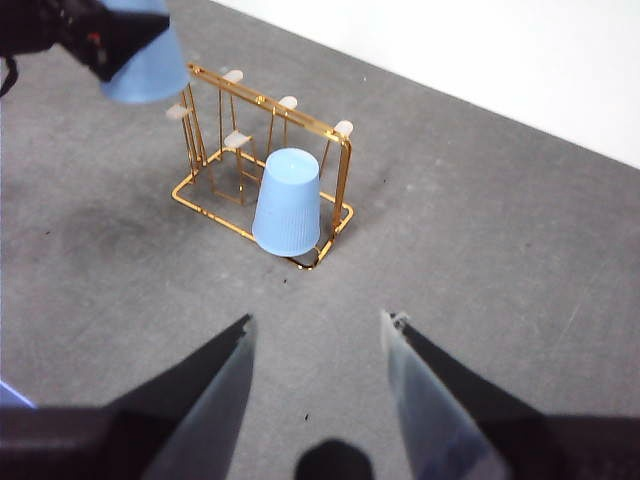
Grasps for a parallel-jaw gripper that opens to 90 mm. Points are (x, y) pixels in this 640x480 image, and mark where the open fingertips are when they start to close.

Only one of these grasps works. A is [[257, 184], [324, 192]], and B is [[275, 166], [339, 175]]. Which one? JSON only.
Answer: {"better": "A", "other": "slips"}

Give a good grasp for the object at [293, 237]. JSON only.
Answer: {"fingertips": [[251, 189], [328, 195]]}

